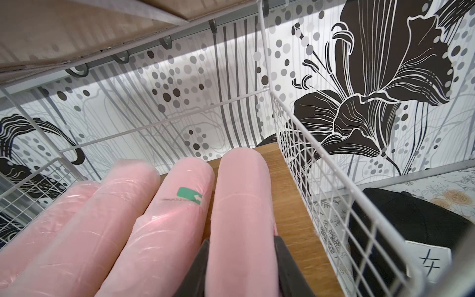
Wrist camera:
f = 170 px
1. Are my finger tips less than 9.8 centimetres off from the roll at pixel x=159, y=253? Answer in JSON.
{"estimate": true}
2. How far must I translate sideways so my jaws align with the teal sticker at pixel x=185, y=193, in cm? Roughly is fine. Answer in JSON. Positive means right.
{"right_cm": -5}
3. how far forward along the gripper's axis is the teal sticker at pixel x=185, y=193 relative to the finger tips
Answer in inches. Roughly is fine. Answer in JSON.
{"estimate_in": 2}
